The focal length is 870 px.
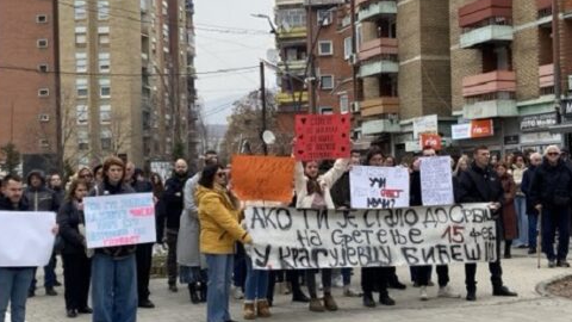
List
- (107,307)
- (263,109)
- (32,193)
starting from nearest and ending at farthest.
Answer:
(107,307) < (32,193) < (263,109)

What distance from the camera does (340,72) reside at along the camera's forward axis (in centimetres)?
7582

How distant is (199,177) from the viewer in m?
10.8

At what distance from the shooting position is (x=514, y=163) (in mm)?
18760

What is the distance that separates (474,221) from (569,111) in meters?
25.3

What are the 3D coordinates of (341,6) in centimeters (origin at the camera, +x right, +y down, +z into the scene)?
(439, -1222, 6822)

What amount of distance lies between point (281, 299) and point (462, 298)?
250 cm

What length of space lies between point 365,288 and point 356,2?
144ft

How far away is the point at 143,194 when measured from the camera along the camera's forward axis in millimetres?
9990

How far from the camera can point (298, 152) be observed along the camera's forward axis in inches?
457

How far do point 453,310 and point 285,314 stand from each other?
6.72ft

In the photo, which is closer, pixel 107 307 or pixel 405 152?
pixel 107 307

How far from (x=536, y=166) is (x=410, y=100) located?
34626 mm

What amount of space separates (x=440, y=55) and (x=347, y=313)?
38.2m

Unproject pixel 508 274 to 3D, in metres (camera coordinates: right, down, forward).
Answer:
(3.47, 1.78, 13.52)

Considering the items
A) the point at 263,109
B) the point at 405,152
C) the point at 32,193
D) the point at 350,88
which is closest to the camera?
the point at 32,193

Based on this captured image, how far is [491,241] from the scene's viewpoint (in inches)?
448

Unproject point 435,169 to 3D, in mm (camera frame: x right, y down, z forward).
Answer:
(2045, 123, 11810)

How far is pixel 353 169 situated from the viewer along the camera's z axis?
1145 centimetres

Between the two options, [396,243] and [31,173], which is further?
[31,173]

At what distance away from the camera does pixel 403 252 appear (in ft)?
36.7

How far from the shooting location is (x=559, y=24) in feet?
117

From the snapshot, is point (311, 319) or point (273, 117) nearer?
point (311, 319)
